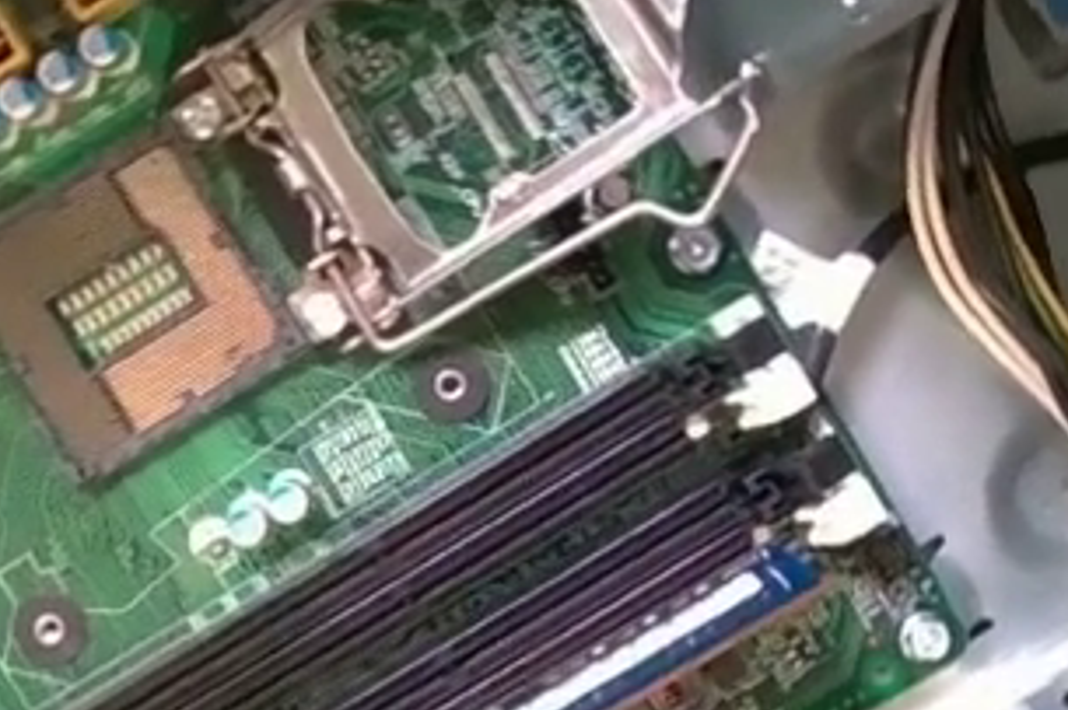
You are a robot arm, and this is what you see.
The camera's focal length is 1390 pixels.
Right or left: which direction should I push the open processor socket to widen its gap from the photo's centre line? left
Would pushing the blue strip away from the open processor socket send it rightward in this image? yes
